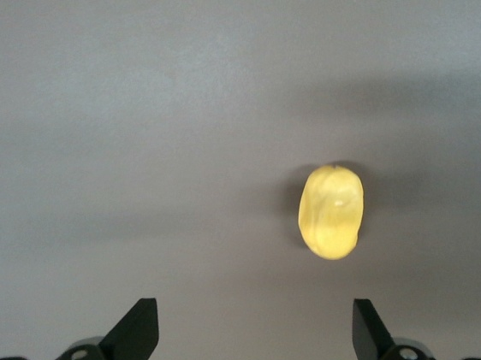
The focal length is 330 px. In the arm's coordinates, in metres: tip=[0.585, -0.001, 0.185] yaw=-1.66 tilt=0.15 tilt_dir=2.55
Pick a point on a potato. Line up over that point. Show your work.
Potato: pixel (330, 210)
Where the gripper would land: (279, 215)
Gap right in the image ≈ 0.048 m
Gap up in the image ≈ 0.019 m
Image right, in the arm's axes = (cos(yaw), sin(yaw)) = (cos(-1.66), sin(-1.66)) = (-0.089, -0.996)
Image up, in the arm's axes = (-sin(yaw), cos(yaw)) = (0.996, -0.089)
Move = gap right × image right + gap up × image up = 0.048 × (-0.089, -0.996) + 0.019 × (0.996, -0.089) = (0.015, -0.049) m
New position = tip + move = (0.585, -0.001) + (0.015, -0.049) = (0.600, -0.050) m
Distance to move = √(0.015² + (-0.049)²) = 0.051 m
Already lined up (within 0.02 m)? 0.051 ≥ 0.02, so no
